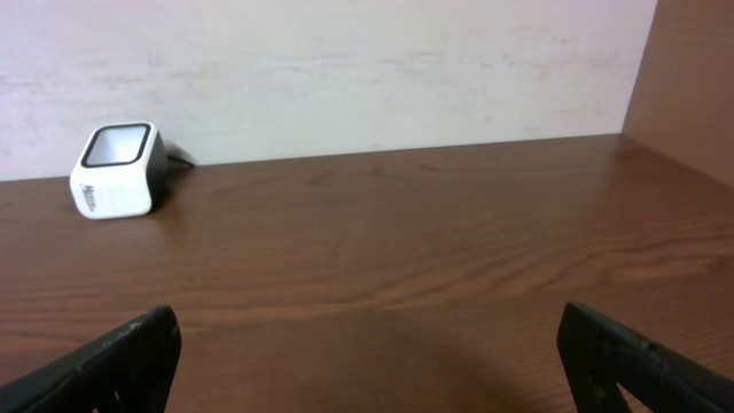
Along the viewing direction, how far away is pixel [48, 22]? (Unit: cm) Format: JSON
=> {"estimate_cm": 47.8}
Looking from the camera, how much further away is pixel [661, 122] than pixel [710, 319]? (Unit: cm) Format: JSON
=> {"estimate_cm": 27.2}
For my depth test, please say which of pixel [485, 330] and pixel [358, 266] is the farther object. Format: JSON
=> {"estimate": "pixel [358, 266]"}
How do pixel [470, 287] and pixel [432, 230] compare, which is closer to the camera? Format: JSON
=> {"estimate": "pixel [470, 287]"}
